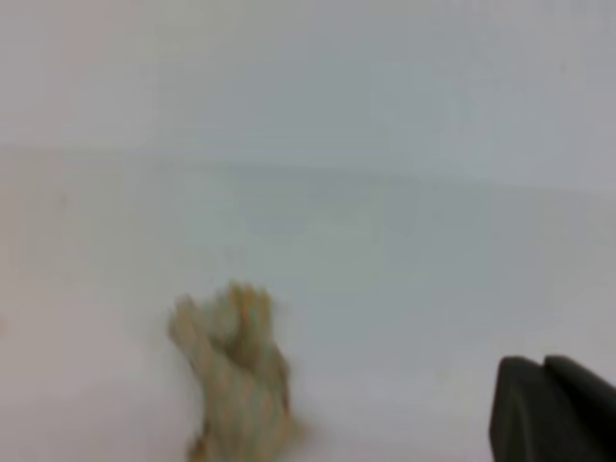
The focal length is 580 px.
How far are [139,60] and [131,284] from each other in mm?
257

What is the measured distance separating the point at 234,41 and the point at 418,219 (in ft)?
0.81

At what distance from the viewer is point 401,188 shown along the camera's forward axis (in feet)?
2.03

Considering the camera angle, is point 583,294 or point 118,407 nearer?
point 118,407

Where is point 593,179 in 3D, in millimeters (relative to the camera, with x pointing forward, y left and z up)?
(642, -322, 75)

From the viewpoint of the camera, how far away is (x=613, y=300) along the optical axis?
0.50 m

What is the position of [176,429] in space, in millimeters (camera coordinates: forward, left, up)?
(331, 68, -102)

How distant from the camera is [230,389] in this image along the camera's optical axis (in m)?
0.32

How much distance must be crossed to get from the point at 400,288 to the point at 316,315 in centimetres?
8.3

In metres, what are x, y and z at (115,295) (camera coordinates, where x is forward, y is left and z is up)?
(0.415, 0.128, -0.034)

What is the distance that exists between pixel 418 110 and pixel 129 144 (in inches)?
11.78

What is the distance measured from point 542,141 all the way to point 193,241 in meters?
0.38

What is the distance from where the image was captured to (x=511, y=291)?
48.7 centimetres

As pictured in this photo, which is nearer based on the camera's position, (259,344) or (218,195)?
(259,344)

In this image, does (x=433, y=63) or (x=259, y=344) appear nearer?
(x=259, y=344)

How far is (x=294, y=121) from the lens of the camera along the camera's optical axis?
0.61m

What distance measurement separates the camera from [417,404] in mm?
369

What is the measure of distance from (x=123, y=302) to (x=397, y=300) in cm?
20.5

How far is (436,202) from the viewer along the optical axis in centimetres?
60.3

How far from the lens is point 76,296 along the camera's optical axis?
1.340 ft

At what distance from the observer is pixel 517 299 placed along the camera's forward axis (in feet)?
1.57
